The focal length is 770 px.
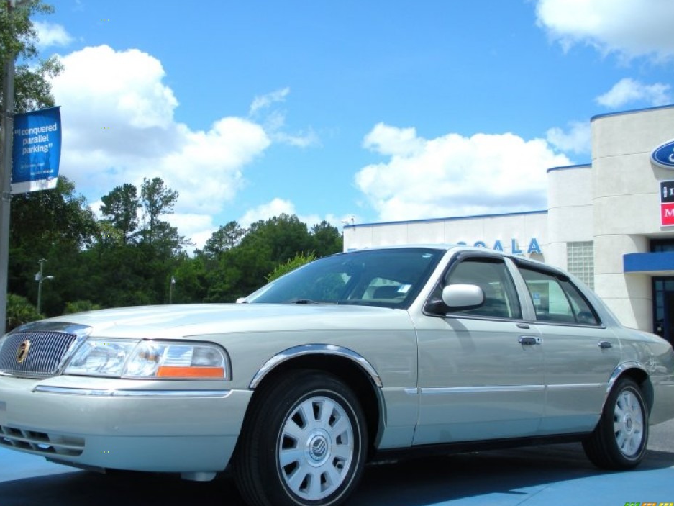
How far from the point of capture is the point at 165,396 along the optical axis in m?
3.51

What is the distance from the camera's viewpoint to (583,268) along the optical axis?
31.2m

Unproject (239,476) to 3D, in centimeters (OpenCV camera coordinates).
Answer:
(-48, 110, 377)

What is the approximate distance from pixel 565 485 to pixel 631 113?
26.2m

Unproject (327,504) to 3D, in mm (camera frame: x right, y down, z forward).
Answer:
(-48, 1285, 3942)

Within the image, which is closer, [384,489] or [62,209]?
[384,489]

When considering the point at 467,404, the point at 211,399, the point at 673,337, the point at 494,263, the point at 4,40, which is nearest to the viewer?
the point at 211,399

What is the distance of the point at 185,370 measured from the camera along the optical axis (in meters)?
3.59

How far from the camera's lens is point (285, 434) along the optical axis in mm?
3819

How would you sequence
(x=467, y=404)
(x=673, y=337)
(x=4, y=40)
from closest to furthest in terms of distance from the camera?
(x=467, y=404)
(x=4, y=40)
(x=673, y=337)

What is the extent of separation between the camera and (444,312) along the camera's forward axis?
4715mm

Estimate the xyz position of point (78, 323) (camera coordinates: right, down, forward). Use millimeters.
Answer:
(-1306, 356, 3884)

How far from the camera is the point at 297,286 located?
17.6 feet

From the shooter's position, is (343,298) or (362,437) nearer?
(362,437)

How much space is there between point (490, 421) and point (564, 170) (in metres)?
28.2

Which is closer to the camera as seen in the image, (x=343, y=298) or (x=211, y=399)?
(x=211, y=399)

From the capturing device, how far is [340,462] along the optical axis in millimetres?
4054

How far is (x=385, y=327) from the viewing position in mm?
4380

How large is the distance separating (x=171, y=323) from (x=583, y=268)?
2948cm

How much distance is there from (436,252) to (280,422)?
192cm

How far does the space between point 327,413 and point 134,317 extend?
3.63ft

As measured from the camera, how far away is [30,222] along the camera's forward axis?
1708 centimetres

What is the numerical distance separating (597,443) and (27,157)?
1079 cm
